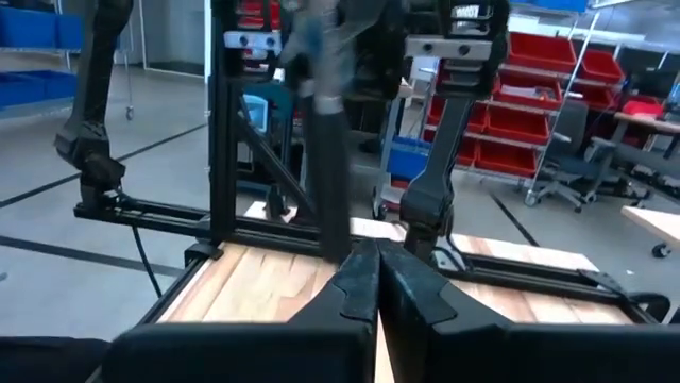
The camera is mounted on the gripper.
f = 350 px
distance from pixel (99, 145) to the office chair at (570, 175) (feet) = 13.2
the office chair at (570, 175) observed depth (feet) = 11.5
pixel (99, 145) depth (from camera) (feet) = 1.9
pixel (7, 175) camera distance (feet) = 8.2
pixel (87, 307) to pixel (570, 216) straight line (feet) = 12.4
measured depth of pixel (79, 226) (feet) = 6.6
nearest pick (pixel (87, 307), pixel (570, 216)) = pixel (87, 307)
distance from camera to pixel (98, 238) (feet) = 6.4
